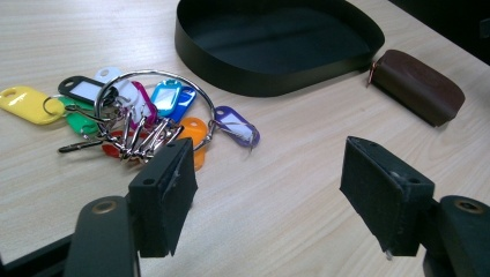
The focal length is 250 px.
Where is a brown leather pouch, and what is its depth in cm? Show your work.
Position in the image: (410, 82)
Opposite edges: (379, 60), (456, 113)
Size in pixels = √((456 − 379)² + (113 − 60)²) = 93 px
Physical size ≈ 10.0 cm
Distance = focal length × physical size ÷ size in pixels = 250 × 10.0 ÷ 93 = 26.9 cm
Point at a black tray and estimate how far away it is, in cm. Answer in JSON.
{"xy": [262, 47], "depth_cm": 29.5}
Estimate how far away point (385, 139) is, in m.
0.254
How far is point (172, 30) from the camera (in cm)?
27.1
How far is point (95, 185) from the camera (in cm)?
15.2
